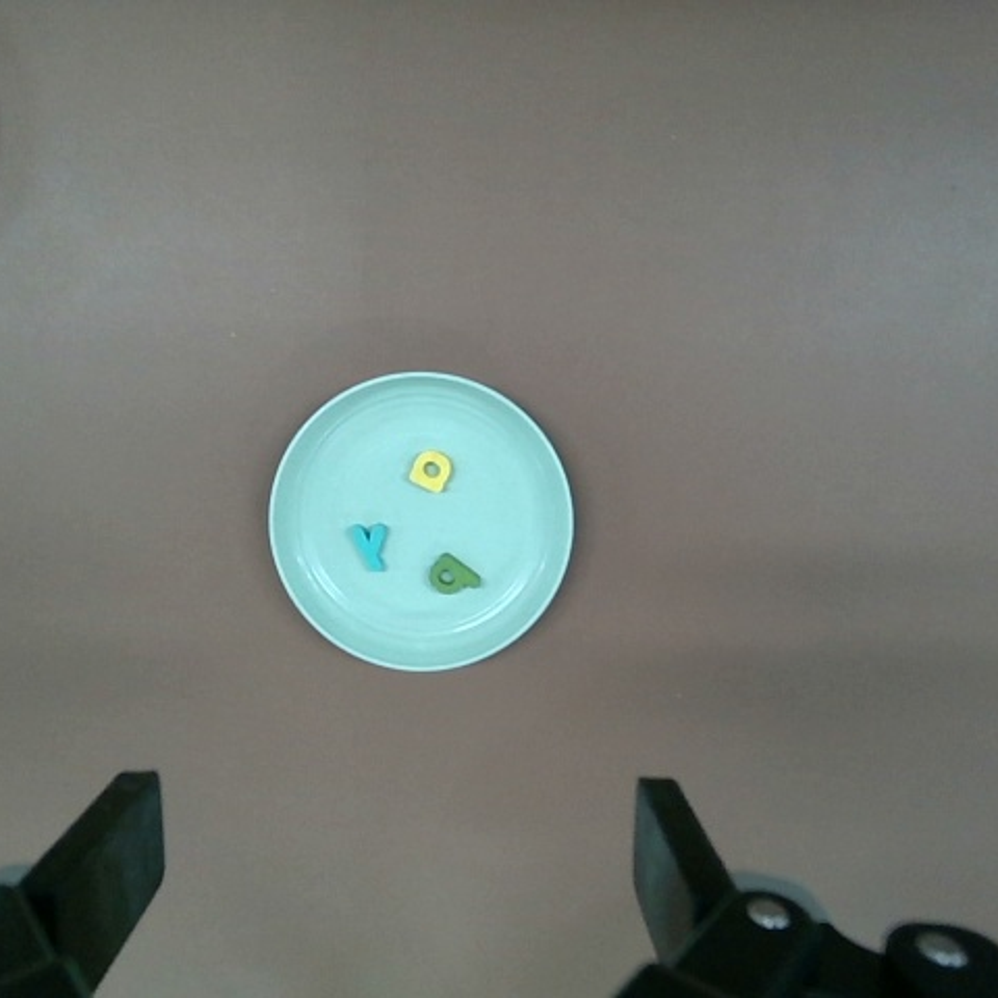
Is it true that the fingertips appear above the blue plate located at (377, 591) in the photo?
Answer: no
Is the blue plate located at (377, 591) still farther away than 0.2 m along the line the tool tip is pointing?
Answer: yes
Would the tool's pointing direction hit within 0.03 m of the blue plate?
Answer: no
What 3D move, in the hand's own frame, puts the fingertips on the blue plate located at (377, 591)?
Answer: 0.041 m left / 0.047 m down / 0.389 m forward
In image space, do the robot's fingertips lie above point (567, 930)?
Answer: yes
